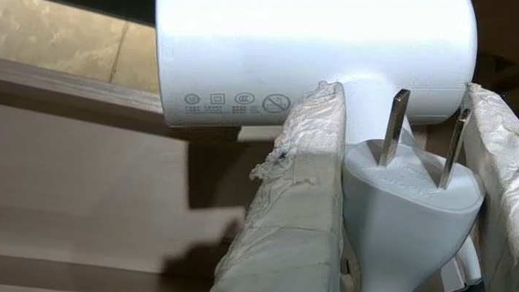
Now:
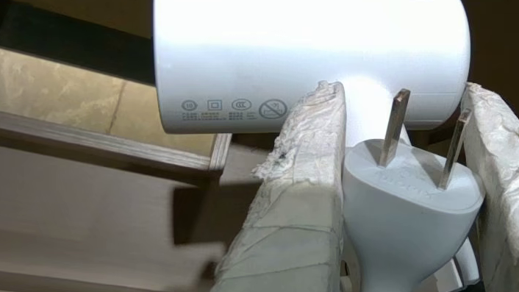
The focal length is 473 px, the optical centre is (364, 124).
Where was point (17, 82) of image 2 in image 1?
out of view
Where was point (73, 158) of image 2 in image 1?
[69, 116]
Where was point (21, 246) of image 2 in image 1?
[11, 222]
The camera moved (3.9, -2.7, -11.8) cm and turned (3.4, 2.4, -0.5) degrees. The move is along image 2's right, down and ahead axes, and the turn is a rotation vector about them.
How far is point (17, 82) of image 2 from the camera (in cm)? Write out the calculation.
In image 1: out of view, so can't triangulate
Depth by eye ~ 63.5 cm
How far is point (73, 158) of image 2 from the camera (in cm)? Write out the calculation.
In image 1: (69, 116)
Lens distortion: small
With the camera's turn undone = (69, 116) rotated by (-3.4, -2.4, 0.5) degrees = (40, 142)
Parallax in x = 40 - 73 = -33 px
Pixels from centre = 40 - 364 = -324 px
Depth = (focal length * move right - pixels from centre * move ahead) / parallax = (473 * 3.9 - (-324) * (-11.8)) / (-33) = (1844.7 - 3823.2) / (-33) = -1978.5 / (-33) = 60.0 cm
